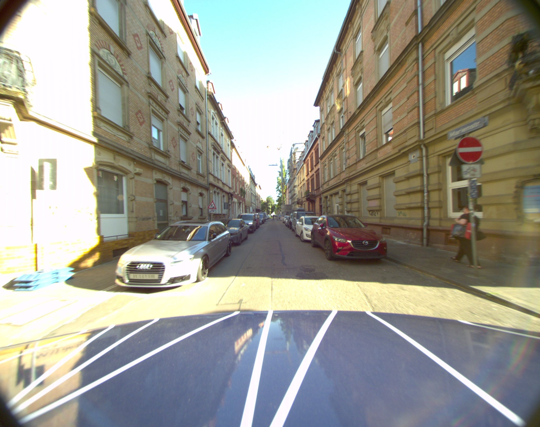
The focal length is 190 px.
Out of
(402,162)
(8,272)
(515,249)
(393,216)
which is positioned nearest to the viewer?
(8,272)

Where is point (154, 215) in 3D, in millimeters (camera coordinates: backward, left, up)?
(-9097, 5614, -10)

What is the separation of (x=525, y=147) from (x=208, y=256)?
27.8 feet

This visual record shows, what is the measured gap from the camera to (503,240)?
505cm

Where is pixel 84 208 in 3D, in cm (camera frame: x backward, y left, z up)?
(-579, 570, 23)

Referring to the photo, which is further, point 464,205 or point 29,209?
point 464,205

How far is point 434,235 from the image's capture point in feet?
24.0

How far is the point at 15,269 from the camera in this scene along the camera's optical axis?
428 centimetres

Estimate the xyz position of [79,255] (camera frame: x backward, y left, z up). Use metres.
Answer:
(-5.50, 5.54, -1.17)

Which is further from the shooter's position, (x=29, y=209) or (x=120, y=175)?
(x=120, y=175)

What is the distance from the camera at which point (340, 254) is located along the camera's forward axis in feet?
18.3

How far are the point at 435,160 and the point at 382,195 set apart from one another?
3.73 meters

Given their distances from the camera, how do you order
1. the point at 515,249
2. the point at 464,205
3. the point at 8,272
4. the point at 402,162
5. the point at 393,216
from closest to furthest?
the point at 8,272 → the point at 515,249 → the point at 464,205 → the point at 402,162 → the point at 393,216

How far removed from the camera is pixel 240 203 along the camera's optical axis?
32842 millimetres

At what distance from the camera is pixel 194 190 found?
545 inches

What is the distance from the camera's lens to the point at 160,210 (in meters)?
9.92

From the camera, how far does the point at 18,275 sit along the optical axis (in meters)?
4.30

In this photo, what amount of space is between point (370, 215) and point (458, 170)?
8159mm

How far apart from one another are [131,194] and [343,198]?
15478mm

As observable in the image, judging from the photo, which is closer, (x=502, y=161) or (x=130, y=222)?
(x=502, y=161)

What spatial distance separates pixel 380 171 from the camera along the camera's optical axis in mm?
10645

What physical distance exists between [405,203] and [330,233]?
16.2ft

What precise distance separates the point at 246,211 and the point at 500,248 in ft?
119
